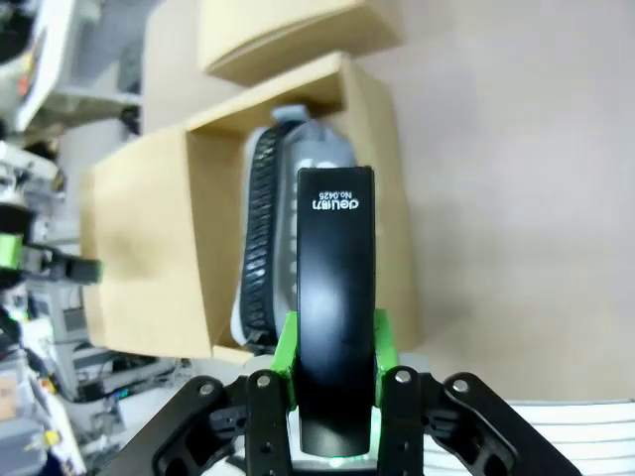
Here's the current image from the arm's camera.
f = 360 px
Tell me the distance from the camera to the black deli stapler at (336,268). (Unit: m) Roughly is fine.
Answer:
0.12 m.
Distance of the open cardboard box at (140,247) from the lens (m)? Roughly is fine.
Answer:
0.36 m.
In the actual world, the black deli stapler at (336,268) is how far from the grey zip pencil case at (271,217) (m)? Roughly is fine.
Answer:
0.16 m.
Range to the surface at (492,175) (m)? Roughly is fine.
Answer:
0.27 m.
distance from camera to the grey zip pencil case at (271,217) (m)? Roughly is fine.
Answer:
0.27 m.
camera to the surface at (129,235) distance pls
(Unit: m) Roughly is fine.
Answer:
0.37 m.
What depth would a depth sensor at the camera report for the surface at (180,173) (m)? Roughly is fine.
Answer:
0.34 m.
